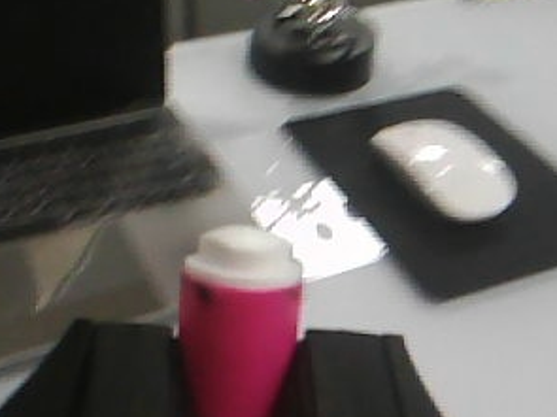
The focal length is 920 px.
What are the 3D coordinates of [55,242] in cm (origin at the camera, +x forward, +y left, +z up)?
(54.6, 13.2, -2.0)

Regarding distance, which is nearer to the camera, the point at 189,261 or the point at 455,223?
the point at 189,261

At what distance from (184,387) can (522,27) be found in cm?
80.3

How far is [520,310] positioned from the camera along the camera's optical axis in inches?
21.53

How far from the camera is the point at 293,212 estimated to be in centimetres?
60.6

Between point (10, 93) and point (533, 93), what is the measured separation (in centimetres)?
41.3

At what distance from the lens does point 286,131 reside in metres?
0.68

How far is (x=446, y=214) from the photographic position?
0.60 m

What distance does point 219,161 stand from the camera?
2.123 feet

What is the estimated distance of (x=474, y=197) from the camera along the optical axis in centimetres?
59.7

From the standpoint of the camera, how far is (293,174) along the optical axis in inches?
25.26

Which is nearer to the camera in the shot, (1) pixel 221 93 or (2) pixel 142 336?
(2) pixel 142 336

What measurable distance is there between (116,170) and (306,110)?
0.564 ft

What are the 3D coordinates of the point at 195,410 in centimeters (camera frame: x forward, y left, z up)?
(11.0, 1.0, -2.4)

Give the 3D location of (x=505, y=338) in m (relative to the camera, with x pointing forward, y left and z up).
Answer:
(0.526, -0.126, -0.072)

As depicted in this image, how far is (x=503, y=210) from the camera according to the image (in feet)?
2.03

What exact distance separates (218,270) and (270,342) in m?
0.01

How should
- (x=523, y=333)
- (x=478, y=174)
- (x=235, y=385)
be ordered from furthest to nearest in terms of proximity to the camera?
(x=478, y=174) > (x=523, y=333) > (x=235, y=385)

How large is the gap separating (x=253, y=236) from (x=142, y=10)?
0.56 meters

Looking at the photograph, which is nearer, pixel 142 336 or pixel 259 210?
pixel 142 336

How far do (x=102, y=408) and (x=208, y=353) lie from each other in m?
0.01

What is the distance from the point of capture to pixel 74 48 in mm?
633

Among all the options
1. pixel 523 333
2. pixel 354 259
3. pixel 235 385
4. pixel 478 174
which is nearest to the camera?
pixel 235 385
